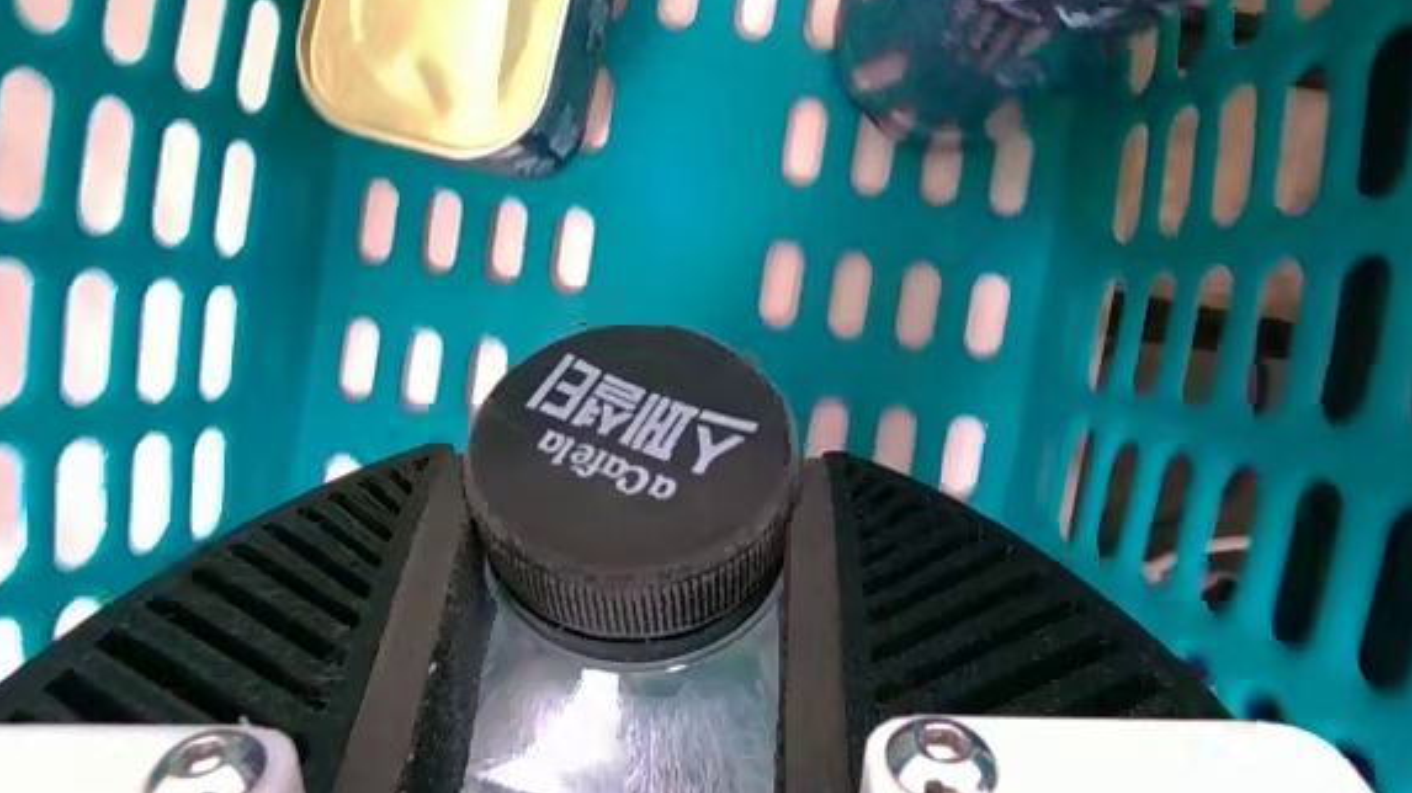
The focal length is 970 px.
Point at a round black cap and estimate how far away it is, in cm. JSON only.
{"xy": [632, 471], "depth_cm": 10.8}
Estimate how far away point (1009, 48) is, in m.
0.161
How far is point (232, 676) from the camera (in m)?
0.083
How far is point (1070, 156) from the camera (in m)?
0.243
